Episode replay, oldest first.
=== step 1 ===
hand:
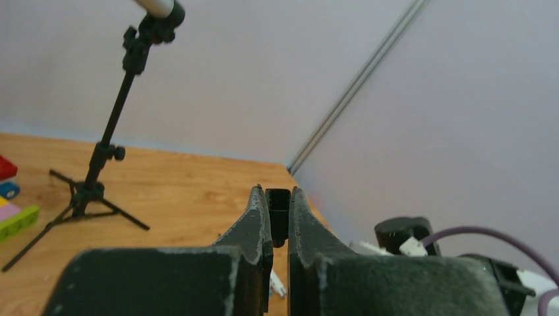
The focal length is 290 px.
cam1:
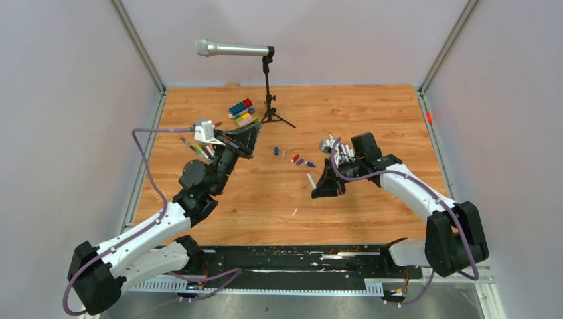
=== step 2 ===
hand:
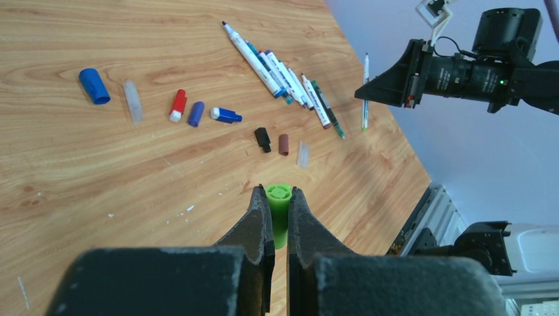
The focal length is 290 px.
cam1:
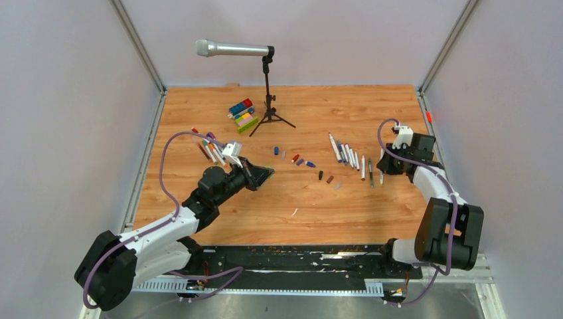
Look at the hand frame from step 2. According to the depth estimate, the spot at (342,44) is 68.8 cm from the camera.
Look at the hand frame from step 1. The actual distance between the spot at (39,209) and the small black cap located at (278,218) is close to 44.8 cm.
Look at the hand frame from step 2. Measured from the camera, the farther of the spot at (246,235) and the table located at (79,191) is the table located at (79,191).
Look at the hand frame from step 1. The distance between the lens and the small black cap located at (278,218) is 10.4 cm.
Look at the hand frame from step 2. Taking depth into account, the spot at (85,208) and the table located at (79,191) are 1.5 cm apart.
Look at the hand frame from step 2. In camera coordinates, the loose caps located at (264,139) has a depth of 37.4 cm.
